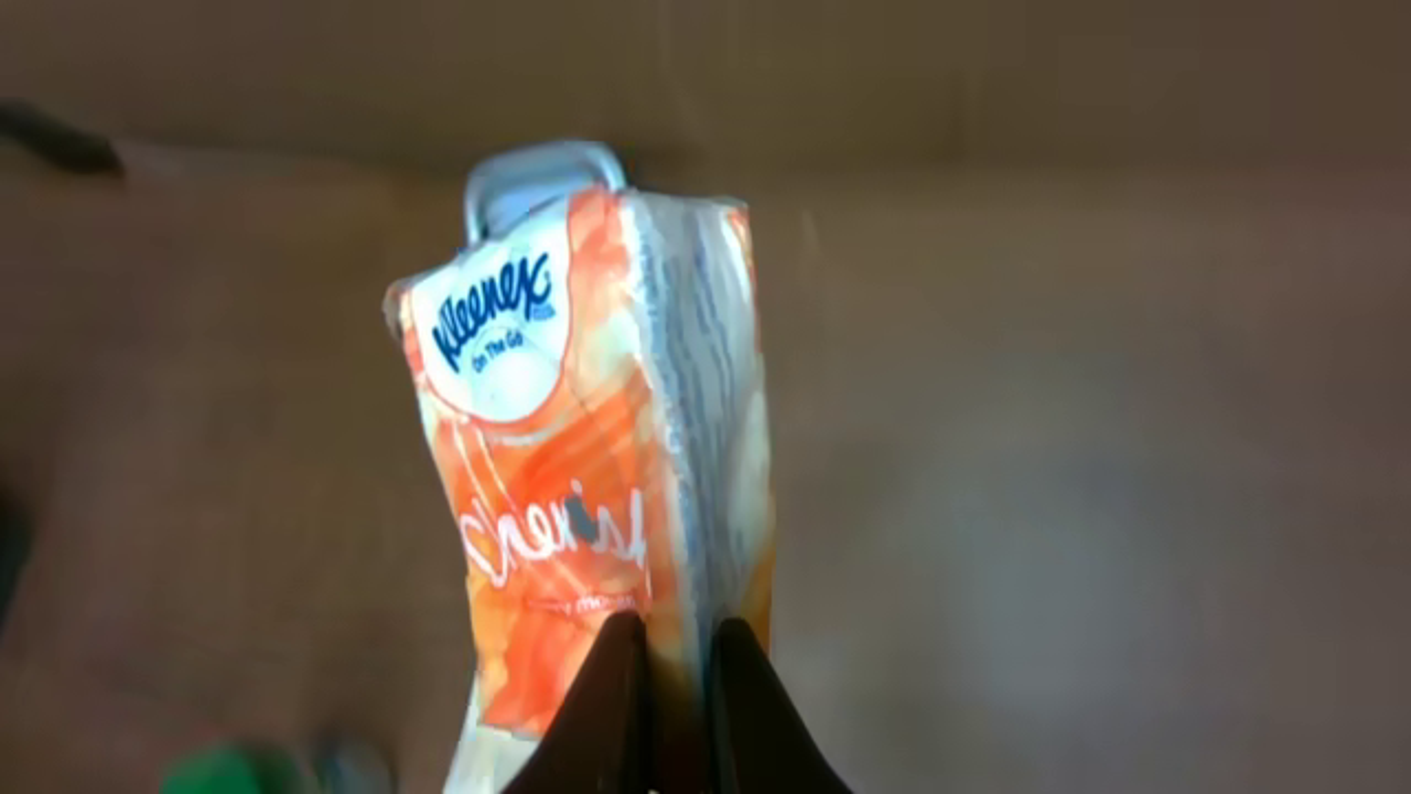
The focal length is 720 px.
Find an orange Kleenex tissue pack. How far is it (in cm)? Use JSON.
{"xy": [580, 331], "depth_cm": 9.1}
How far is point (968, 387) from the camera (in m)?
0.35
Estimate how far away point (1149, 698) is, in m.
0.29
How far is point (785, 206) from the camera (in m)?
0.42
